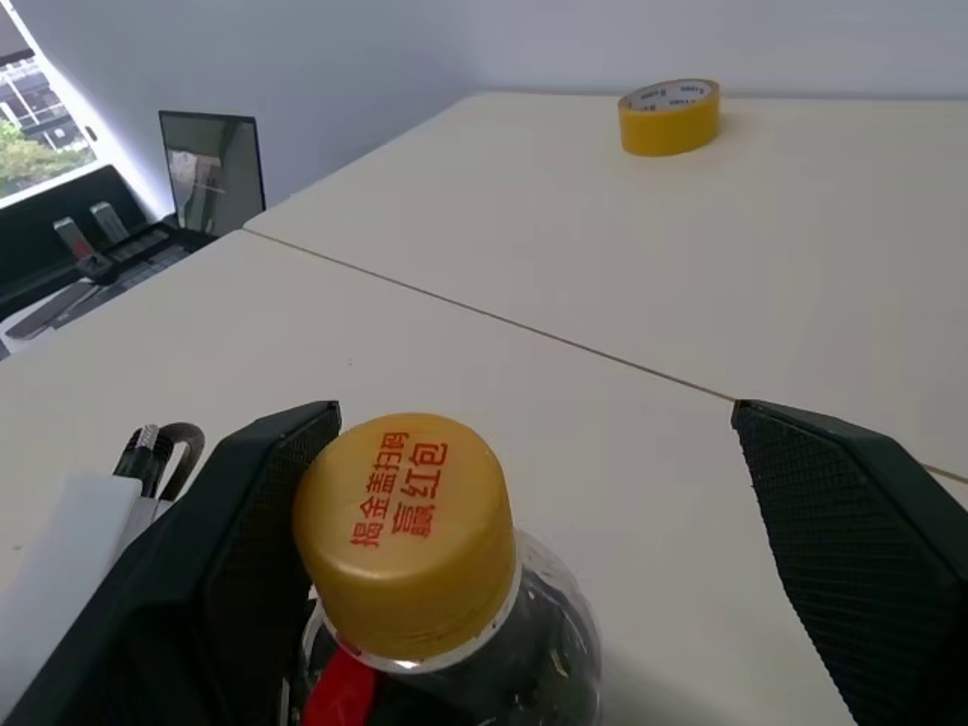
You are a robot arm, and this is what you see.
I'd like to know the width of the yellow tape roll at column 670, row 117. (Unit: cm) The physical width of the yellow tape roll at column 670, row 117 comes out to 8.0 cm.
